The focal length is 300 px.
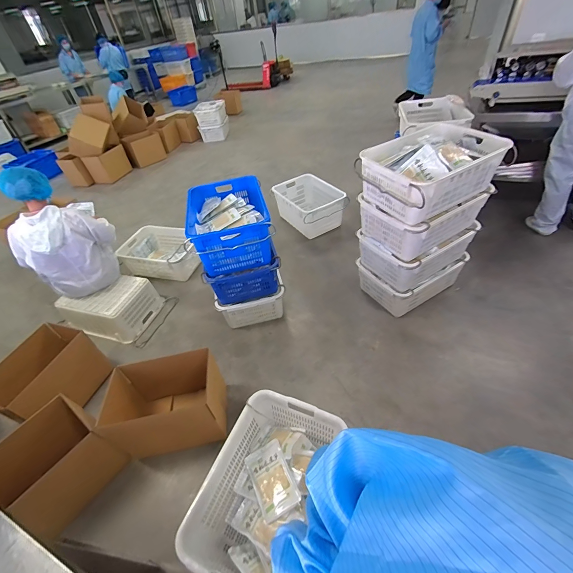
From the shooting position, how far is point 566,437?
1313 mm

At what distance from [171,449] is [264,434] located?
47.4cm

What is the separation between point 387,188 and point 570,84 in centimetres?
139.8

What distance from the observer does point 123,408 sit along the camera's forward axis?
1487 millimetres

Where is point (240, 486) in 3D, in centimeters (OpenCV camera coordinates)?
(-19.6, 84.7, 126.2)

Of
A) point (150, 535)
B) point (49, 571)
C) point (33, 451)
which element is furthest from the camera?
point (33, 451)

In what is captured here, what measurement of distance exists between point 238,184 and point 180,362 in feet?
3.832

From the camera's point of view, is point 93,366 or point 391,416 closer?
point 391,416

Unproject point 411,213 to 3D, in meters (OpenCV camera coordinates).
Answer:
(0.581, -0.339, 1.383)

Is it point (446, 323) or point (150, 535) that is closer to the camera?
point (150, 535)

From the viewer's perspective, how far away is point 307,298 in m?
2.170

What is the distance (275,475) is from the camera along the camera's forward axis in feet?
3.991

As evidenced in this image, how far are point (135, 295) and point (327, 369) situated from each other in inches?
54.38

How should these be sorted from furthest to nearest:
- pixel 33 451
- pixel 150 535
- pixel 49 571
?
pixel 33 451 → pixel 150 535 → pixel 49 571

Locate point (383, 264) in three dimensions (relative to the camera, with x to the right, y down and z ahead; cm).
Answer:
(57.3, -13.1, 175.0)

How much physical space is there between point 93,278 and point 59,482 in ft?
3.836

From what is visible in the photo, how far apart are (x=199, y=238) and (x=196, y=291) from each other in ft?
3.118

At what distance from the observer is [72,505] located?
4.297 feet

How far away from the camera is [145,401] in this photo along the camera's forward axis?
5.159 ft

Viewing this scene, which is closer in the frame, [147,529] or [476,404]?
[147,529]

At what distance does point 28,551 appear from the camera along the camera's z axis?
57.6 centimetres

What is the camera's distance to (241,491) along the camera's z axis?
1250 millimetres

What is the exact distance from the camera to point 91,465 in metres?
1.378
